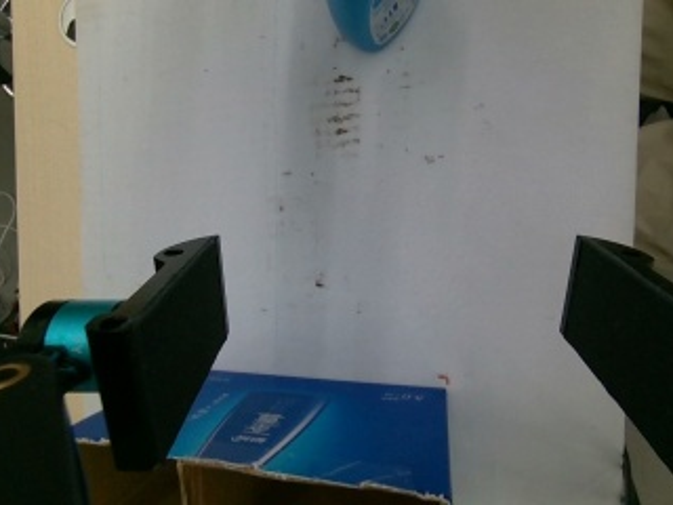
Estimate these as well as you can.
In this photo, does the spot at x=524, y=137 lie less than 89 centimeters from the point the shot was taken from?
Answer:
Yes
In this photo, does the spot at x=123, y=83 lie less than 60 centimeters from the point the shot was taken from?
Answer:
Yes
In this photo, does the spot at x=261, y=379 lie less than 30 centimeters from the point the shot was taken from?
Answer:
No
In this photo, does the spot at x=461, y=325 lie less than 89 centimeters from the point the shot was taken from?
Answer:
Yes
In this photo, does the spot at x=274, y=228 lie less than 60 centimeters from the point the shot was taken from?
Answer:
Yes
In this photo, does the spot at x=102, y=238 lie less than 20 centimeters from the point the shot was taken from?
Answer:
No
